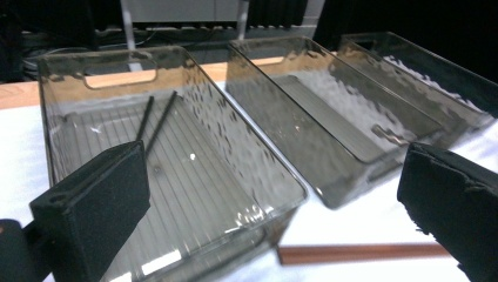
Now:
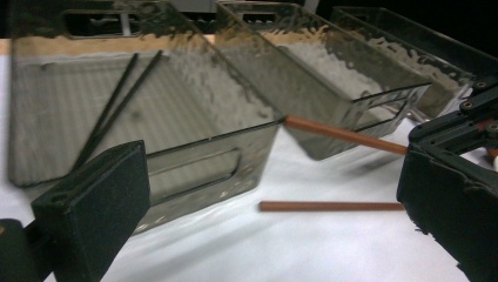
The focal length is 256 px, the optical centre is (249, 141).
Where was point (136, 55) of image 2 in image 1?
[152, 99]
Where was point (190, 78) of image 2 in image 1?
[206, 123]
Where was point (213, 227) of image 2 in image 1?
out of view
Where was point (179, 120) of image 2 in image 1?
[198, 171]
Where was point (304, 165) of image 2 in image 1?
[322, 215]
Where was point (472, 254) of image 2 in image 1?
on the gripper
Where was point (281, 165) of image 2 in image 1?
[299, 216]
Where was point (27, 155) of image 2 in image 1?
hidden
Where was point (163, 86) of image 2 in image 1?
[180, 132]
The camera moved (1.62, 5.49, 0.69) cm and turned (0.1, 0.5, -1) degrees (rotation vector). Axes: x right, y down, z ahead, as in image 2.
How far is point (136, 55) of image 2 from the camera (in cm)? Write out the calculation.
Same point in image 1: (152, 99)
Lens distortion: small
Without the rotation = (152, 99) rotated by (-0.1, -0.5, 1) degrees = (150, 98)
Shift in y = 98 - 55 = 43 px
Pixels from centre = 98 - 141 = -43 px
Depth = (focal length * move down - pixels from centre * move ahead) / shift = (256 * 5.49 - (-43) * 0.69) / 43 = (1405.44 - (-29.67)) / 43 = 1435.11 / 43 = 33.4 cm
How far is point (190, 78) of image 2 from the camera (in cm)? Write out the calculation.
Same point in image 1: (206, 123)
Lens distortion: small
Without the rotation = (206, 123) rotated by (-0.1, -0.5, 1) degrees = (204, 123)
Shift in y = 123 - 78 = 45 px
Pixels from centre = 123 - 141 = -18 px
Depth = (focal length * move down - pixels from centre * move ahead) / shift = (256 * 5.49 - (-18) * 0.69) / 45 = (1405.44 - (-12.42)) / 45 = 1417.86 / 45 = 31.5 cm
